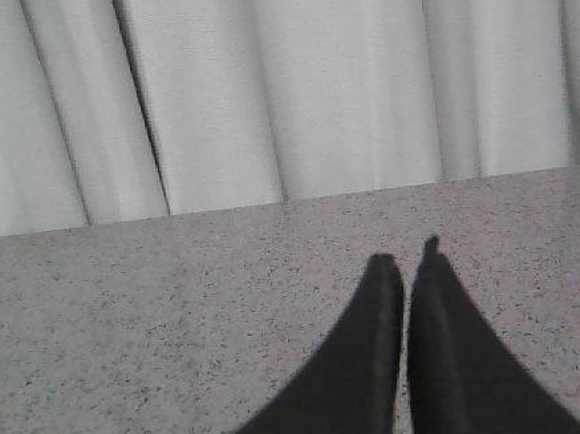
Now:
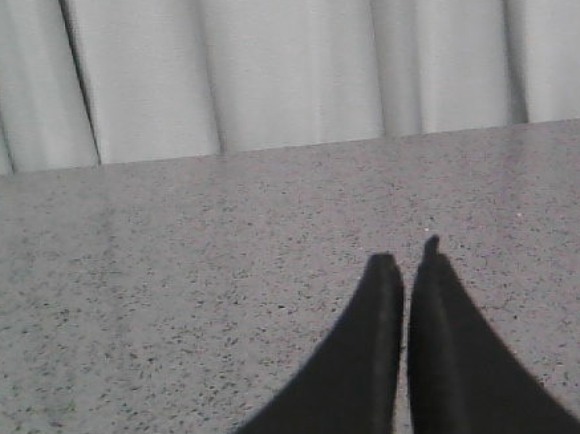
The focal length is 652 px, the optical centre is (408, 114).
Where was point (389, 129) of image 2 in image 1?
[448, 171]
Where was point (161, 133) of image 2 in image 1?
[226, 183]
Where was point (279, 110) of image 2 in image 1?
[339, 157]
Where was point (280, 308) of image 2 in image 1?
hidden
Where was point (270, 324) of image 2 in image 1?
hidden
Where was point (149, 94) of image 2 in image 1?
[214, 147]
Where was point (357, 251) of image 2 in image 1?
hidden
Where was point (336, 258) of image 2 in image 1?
hidden
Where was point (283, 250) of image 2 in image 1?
hidden
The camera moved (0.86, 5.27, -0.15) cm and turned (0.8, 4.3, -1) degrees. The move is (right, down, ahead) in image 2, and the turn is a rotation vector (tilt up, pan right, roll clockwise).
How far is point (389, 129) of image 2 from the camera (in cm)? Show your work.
Match in image 1: (448, 171)
Lens distortion: small
With the camera's turn undone = (448, 171) rotated by (-0.8, -4.3, 1) degrees = (398, 180)
Shift in y = 180 − 129 = 51 px
Pixels from centre = 180 − 114 = 66 px
Depth = (focal length × move down − pixels from centre × move ahead) / shift = (652 × 5.27 − 66 × (-0.15)) / 51 = (3436.04 − (-9.9)) / 51 = 3445.94 / 51 = 67.6 cm
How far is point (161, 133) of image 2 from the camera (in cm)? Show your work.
Match in image 1: (226, 183)
Lens distortion: small
With the camera's turn undone = (226, 183) rotated by (-0.8, -4.3, 1) degrees = (170, 190)
Shift in y = 190 − 133 = 57 px
Pixels from centre = 190 − 114 = 76 px
Depth = (focal length × move down − pixels from centre × move ahead) / shift = (652 × 5.27 − 76 × (-0.15)) / 57 = (3436.04 − (-11.4)) / 57 = 3447.44 / 57 = 60.5 cm
